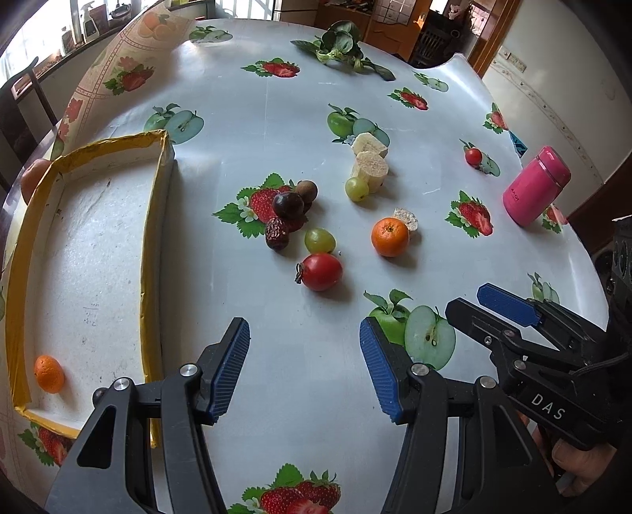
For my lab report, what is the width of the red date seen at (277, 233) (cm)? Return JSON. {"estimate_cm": 2.0}
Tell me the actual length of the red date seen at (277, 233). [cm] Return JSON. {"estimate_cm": 2.8}
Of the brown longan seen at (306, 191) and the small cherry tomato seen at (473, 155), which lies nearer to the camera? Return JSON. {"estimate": "brown longan"}
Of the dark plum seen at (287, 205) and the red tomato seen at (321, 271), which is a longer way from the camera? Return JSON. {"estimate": "dark plum"}
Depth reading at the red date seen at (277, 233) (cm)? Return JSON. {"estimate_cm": 19.8}
